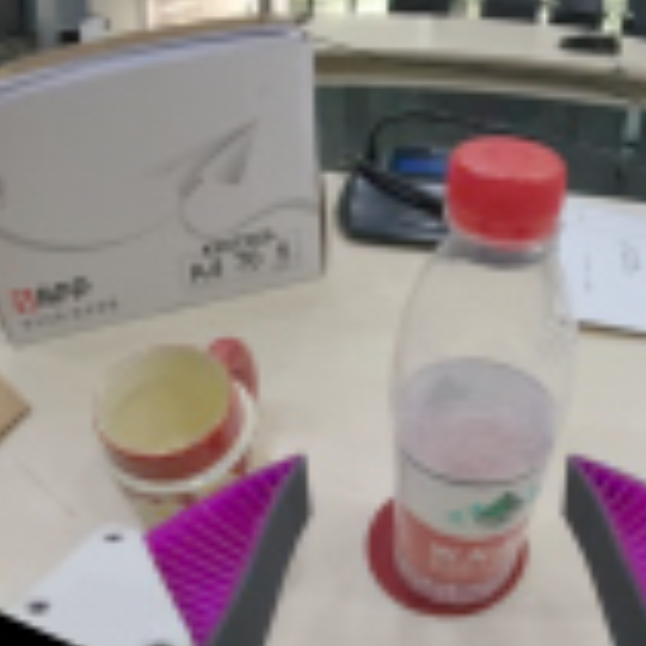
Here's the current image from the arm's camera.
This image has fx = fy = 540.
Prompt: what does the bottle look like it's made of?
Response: it looks like it's made of clear plastic.

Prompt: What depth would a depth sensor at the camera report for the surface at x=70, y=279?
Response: The depth is 41.9 centimetres.

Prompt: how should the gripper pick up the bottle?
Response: close the jaws gently around its sides and keep it upright, since squeezing too hard could crush it.

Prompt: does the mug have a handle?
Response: yes, it does

